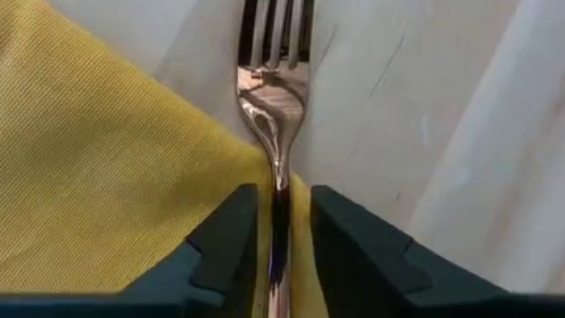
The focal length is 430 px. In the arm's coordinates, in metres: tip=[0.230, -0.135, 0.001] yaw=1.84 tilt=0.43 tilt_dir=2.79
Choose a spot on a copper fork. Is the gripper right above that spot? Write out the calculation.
Copper fork: at (275, 37)
Where the gripper would land: (280, 203)
Error right in the image: about -0.001 m
Error up in the image: about 0.043 m
Image right, in the arm's axes = (cos(yaw), sin(yaw)) = (cos(1.84), sin(1.84)) = (-0.266, 0.964)
Image up, in the arm's axes = (-sin(yaw), cos(yaw)) = (-0.964, -0.266)
Move = error right * image right + error up * image up = -0.001 * (-0.266, 0.964) + 0.043 * (-0.964, -0.266) = (-0.041, -0.012) m
Target = tip + move = (0.230, -0.135) + (-0.041, -0.012) = (0.189, -0.147) m
Length of the move = sqrt((-0.041)^2 + (-0.012)^2) = 0.043 m
Lined up (within 0.02 m)? 0.043 >= 0.02, so no
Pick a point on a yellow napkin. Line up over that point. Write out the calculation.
Yellow napkin: at (24, 171)
Where the gripper would land: (280, 203)
Error right in the image: about -0.062 m
Error up in the image: about 0.010 m
Image right, in the arm's axes = (cos(yaw), sin(yaw)) = (cos(1.84), sin(1.84)) = (-0.266, 0.964)
Image up, in the arm's axes = (-sin(yaw), cos(yaw)) = (-0.964, -0.266)
Move = error right * image right + error up * image up = -0.062 * (-0.266, 0.964) + 0.010 * (-0.964, -0.266) = (0.007, -0.062) m
Target = tip + move = (0.230, -0.135) + (0.007, -0.062) = (0.237, -0.197) m
Length of the move = sqrt(0.007^2 + (-0.062)^2) = 0.062 m
Lined up before moving (within 0.02 m)? 0.062 >= 0.02, so no
